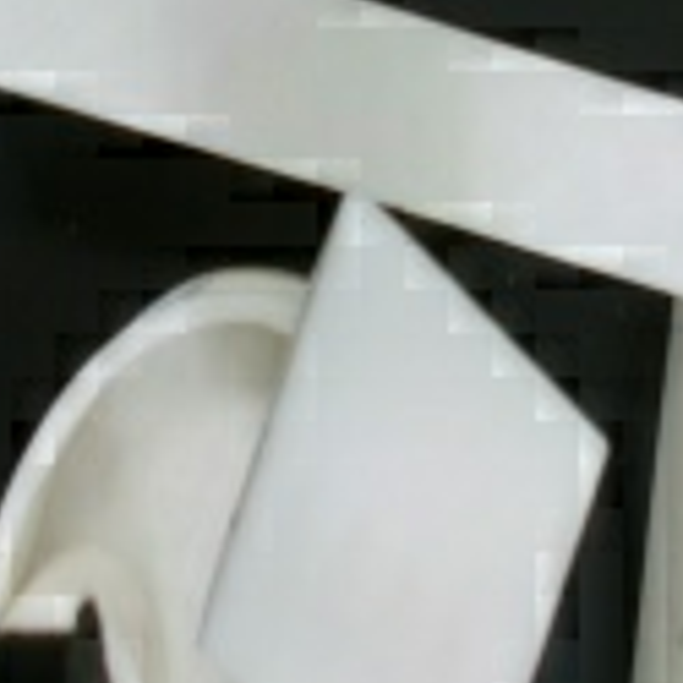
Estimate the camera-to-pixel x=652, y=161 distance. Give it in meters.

~0.158 meters.

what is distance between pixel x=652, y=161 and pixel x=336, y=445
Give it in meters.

~0.086 meters.

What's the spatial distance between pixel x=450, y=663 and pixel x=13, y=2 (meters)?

~0.104 meters.

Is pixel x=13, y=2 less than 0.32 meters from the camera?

Yes.

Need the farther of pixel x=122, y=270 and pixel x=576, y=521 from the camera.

Pixel x=122, y=270.

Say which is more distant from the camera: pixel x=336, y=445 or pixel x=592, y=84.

Pixel x=592, y=84.

